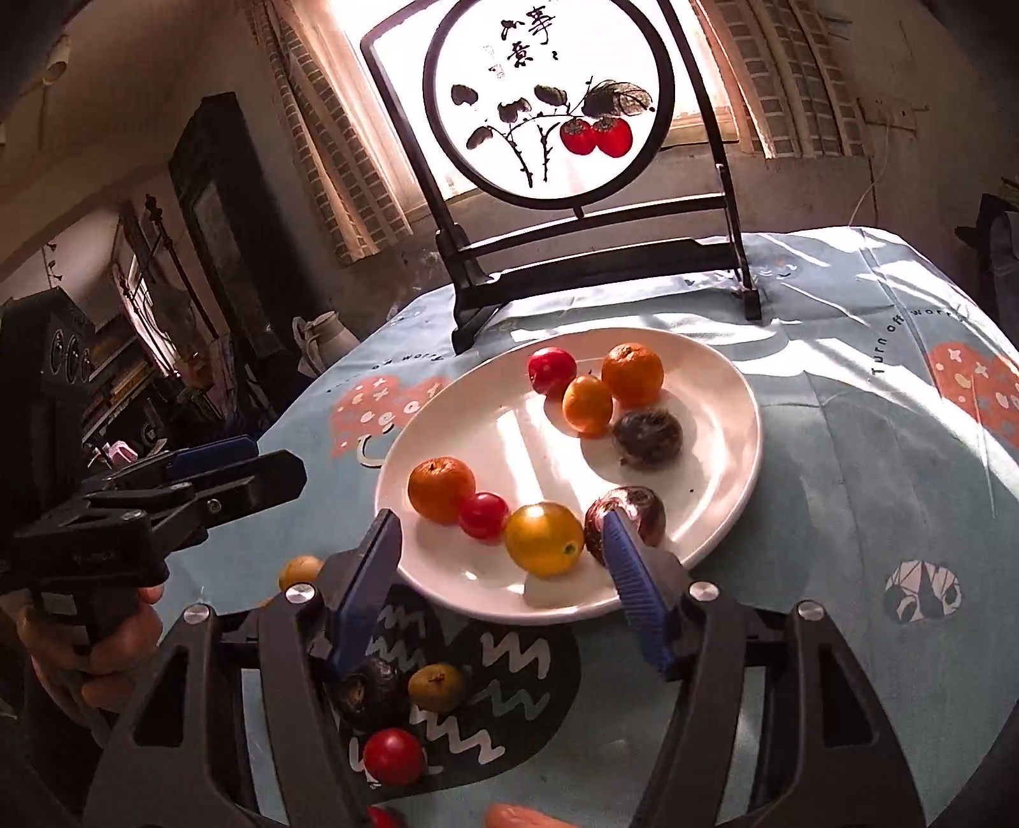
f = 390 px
Q: Zoomed in at the bottom of this image and scrolling up, which of the round painted screen at pixel 548,102 or the yellow fruit at pixel 543,539 comes into view first?
(A) the round painted screen
(B) the yellow fruit
A: B
Q: Leaving out the nearer of the yellow fruit at pixel 543,539 and the round painted screen at pixel 548,102 to the camera, is the yellow fruit at pixel 543,539 the one left?
(A) no
(B) yes
A: A
Q: Does a band rising from the image's bottom edge touch the round painted screen at pixel 548,102 before it touches the yellow fruit at pixel 543,539?
(A) no
(B) yes
A: A
